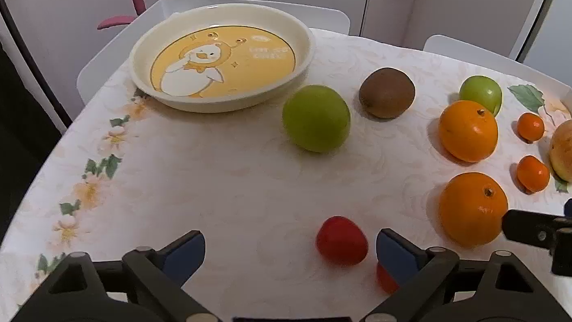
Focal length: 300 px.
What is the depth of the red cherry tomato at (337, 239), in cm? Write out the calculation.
True span ≈ 3.6 cm
Endpoints: (322, 224), (360, 262)
Apparent span = √((360 - 322)² + (262 - 224)²) = 54 px
Depth = focal length × true span / apparent span = 300 × 3.6 / 54 = 20.0 cm
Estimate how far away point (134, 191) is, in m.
0.223
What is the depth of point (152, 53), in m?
0.310
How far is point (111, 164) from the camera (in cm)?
23.5
